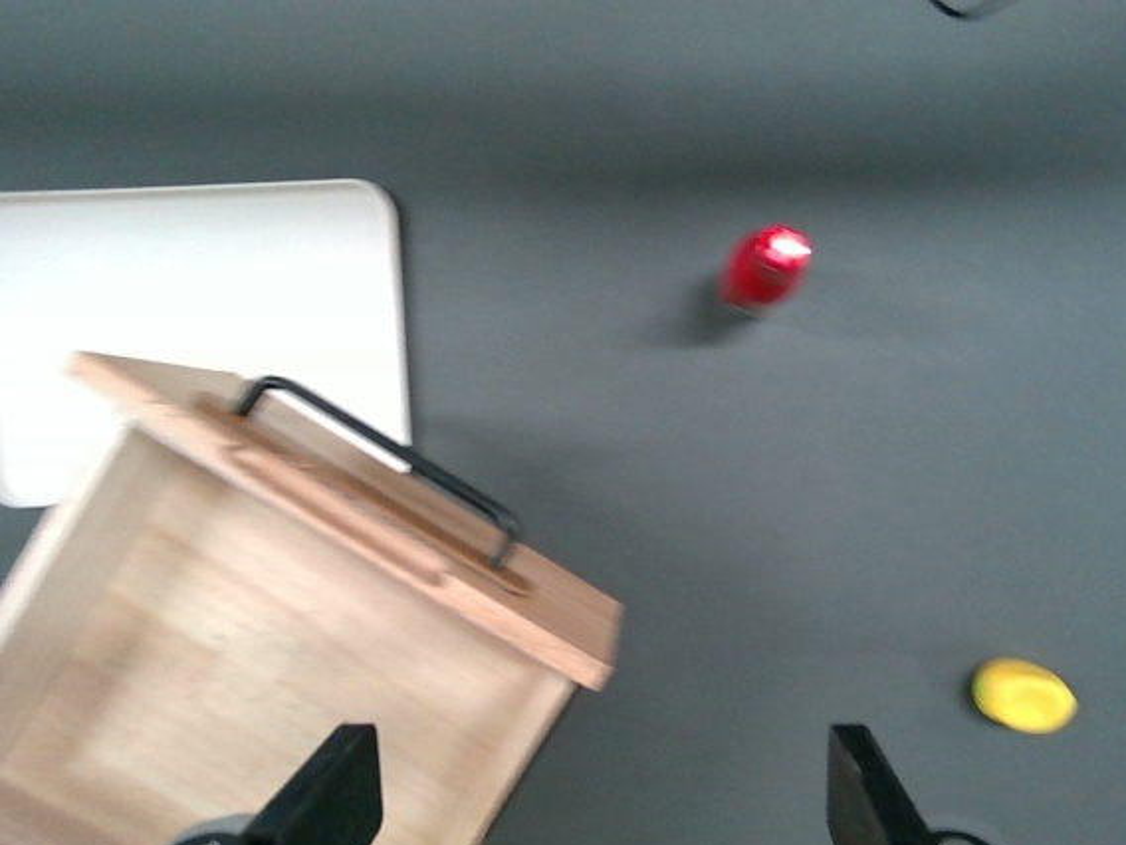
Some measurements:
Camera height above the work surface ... 67.4 centimeters.
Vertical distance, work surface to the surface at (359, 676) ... 21.0 centimeters.
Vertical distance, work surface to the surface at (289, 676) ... 21.0 centimeters.
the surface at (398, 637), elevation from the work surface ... 20.9 centimeters.
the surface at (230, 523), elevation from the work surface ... 20.8 centimeters.
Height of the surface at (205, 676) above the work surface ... 21.1 centimeters.
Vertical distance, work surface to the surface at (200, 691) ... 21.1 centimeters.
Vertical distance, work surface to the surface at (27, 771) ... 21.6 centimeters.
